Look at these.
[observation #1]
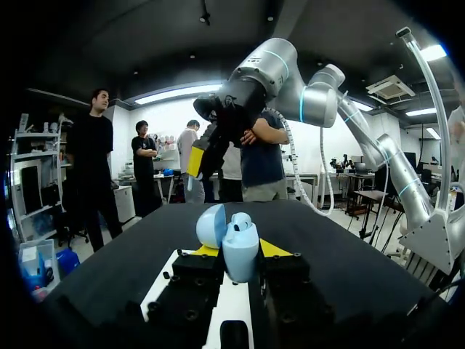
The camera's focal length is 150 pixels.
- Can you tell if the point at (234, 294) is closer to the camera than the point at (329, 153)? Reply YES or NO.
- YES.
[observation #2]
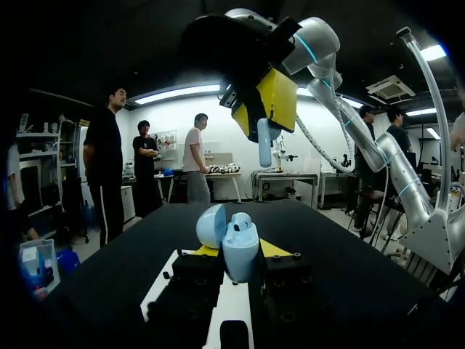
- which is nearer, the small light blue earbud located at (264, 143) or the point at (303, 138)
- It's the small light blue earbud located at (264, 143).
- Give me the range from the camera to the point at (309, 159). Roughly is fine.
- Estimated at 2.8 m.
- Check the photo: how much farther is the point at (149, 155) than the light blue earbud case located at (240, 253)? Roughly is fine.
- Close to 1.9 m.
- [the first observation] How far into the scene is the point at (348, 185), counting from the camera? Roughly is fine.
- Close to 3.1 m.
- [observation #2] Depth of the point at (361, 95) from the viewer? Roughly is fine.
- The camera is 2.5 m from the point at (361, 95).
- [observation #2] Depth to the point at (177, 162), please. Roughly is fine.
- 3.0 m or so.
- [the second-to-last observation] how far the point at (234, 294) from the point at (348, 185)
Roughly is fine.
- Straight line: 3.9 m.
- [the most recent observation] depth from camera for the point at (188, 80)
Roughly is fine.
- Somewhere near 2.5 m.
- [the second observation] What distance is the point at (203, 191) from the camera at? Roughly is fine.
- Its depth is about 1.9 m.
